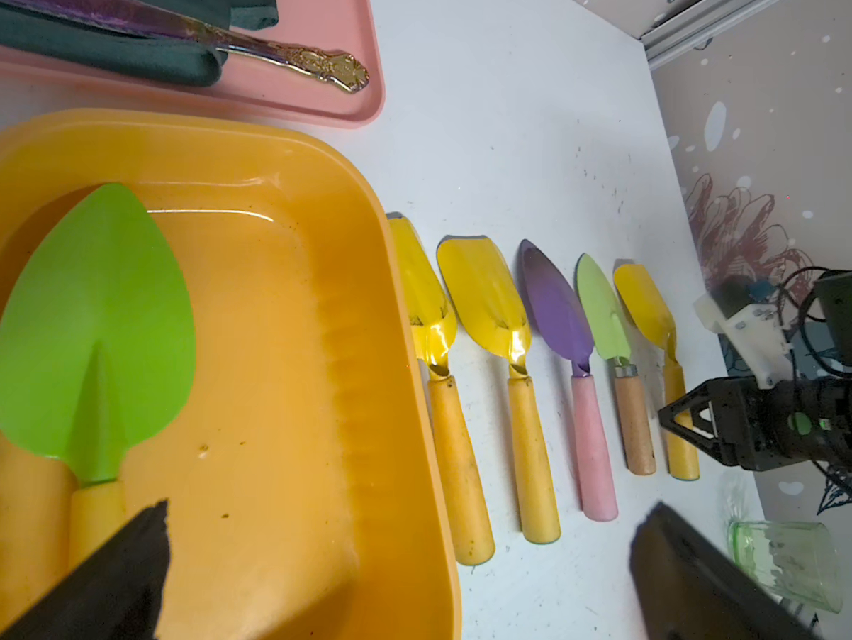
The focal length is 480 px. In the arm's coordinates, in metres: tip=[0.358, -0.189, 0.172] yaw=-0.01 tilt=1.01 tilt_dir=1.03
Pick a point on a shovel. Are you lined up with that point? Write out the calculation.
Shovel: pixel (493, 315)
Where the gripper would land if lowered vertically: (188, 480)
Offset right in the picture ≈ 0.180 m
Offset up in the picture ≈ 0.090 m
Picture right, in the arm's axes = (cos(yaw), sin(yaw)) = (cos(-0.01), sin(-0.01)) = (1.000, -0.010)
Picture up, in the arm's axes = (-sin(yaw), cos(yaw)) = (0.010, 1.000)
Move = offset right × picture right + offset up × picture up = 0.180 × (1.000, -0.010) + 0.090 × (0.010, 1.000) = (0.181, 0.088) m
Target = tip + move = (0.358, -0.189) + (0.181, 0.088) = (0.539, -0.101) m
Distance to move = √(0.181² + 0.088²) = 0.201 m
Lined up (within 0.02 m)? 0.201 ≥ 0.02, so no
